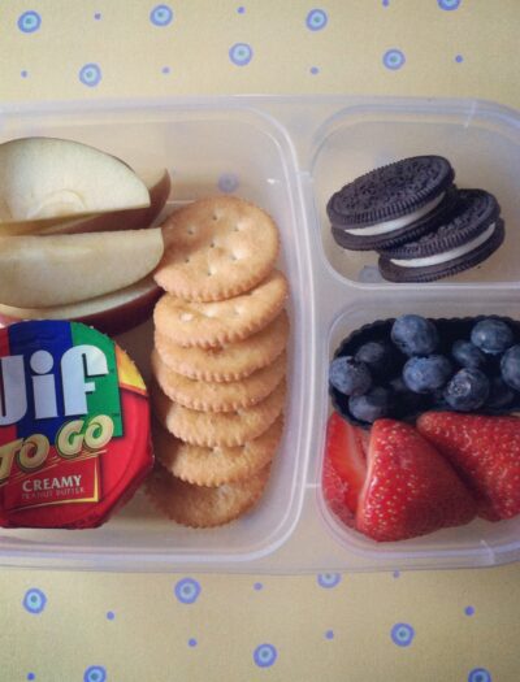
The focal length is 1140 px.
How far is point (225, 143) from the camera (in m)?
0.438
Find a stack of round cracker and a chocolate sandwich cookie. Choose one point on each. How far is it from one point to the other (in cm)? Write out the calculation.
Stack of round cracker: pixel (217, 360), depth: about 40.4 cm
Chocolate sandwich cookie: pixel (449, 242), depth: about 40.6 cm
Difference in the image plane: about 9.2 cm
Depth difference = 40.6 - 40.4 = 0.2 cm
Total distance = sqrt(difference in the image plane^2 + depth difference^2) = sqrt(9.2^2 + 0.2^2) = 9.2 cm
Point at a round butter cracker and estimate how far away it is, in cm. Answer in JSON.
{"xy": [226, 355], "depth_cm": 40.6}
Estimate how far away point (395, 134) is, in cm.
43.6
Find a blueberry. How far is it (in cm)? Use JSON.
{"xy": [427, 373], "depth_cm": 39.6}
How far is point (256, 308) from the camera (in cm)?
40.5
